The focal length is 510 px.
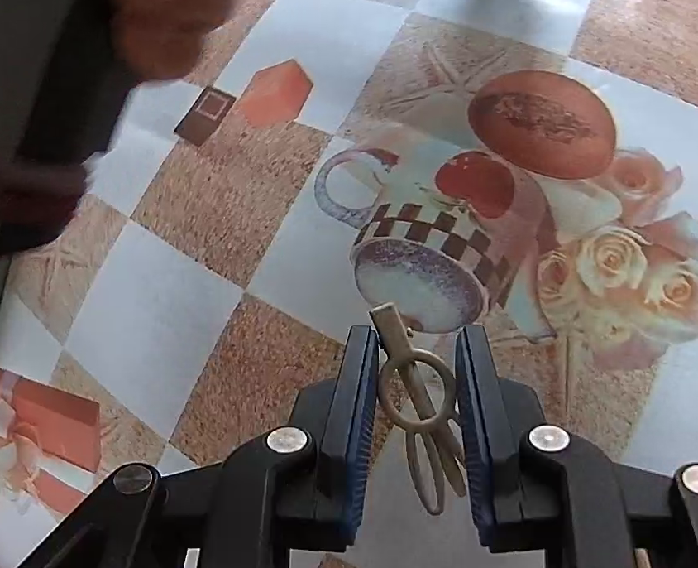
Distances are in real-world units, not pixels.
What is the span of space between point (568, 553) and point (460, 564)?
0.312 ft

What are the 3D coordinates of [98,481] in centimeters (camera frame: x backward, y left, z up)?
(-17.3, 9.9, -7.9)

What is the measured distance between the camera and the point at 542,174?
157 mm

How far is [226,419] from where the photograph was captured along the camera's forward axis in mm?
165

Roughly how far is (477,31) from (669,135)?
85 millimetres

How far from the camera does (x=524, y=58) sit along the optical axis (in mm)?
168

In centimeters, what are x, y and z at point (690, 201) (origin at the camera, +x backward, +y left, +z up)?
(-14.0, -11.3, 2.5)

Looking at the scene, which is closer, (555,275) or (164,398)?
(555,275)

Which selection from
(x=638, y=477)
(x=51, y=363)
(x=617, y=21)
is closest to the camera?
(x=638, y=477)

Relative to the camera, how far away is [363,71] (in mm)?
185

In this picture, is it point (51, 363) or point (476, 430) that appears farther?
point (51, 363)

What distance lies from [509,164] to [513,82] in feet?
0.112

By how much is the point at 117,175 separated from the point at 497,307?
16.8 centimetres

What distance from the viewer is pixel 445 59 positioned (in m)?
0.177

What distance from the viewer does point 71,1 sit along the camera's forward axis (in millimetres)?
66

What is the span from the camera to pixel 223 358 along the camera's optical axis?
17.1 centimetres

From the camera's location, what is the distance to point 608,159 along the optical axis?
0.151 m
